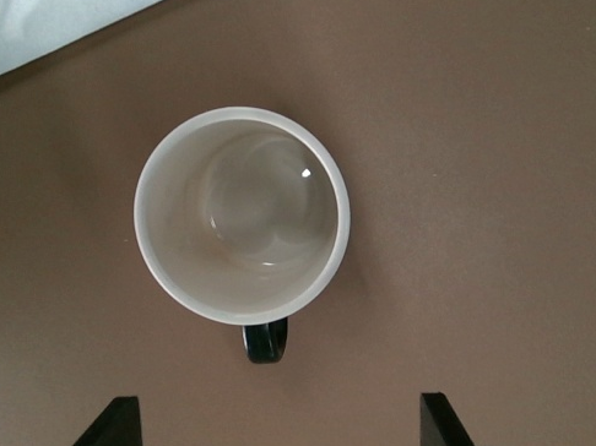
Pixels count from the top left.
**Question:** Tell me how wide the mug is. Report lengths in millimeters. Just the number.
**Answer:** 102

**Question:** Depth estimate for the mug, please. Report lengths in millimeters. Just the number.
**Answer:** 293

